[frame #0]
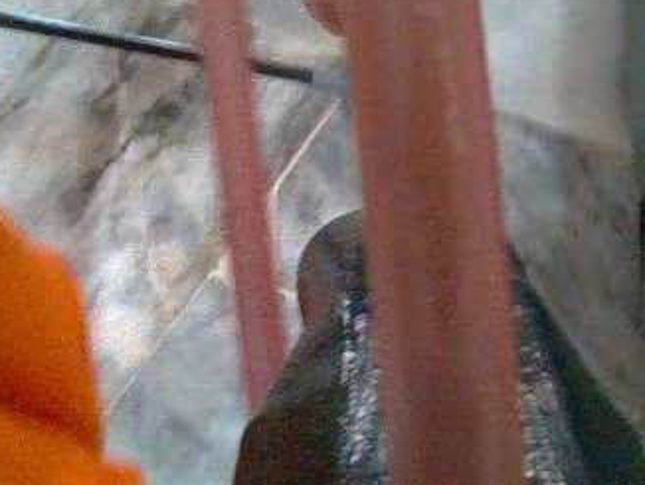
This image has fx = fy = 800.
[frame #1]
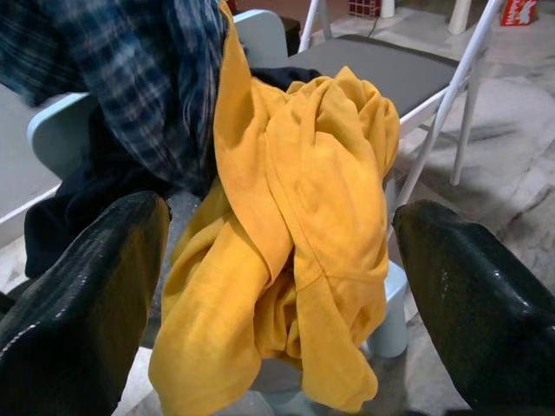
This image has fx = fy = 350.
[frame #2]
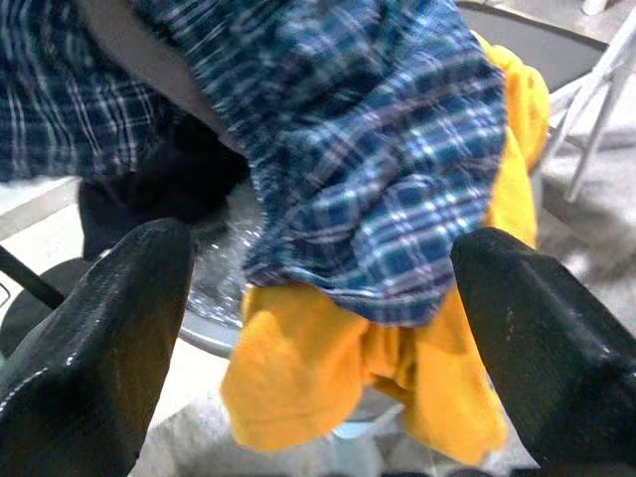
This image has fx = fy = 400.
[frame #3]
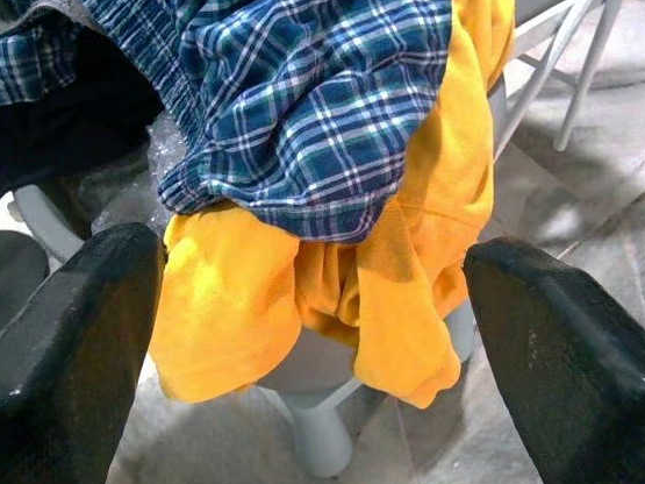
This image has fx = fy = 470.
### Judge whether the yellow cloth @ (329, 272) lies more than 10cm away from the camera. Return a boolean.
True

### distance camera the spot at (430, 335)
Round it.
About 22cm

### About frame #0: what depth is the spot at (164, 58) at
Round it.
About 91cm

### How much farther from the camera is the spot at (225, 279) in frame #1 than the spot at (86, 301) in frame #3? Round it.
14cm

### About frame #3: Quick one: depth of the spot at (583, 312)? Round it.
About 7cm

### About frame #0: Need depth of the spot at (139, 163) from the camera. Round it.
About 86cm

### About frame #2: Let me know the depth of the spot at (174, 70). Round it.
About 21cm

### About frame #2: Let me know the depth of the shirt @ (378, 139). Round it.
About 17cm

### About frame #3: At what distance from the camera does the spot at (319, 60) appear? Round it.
About 17cm

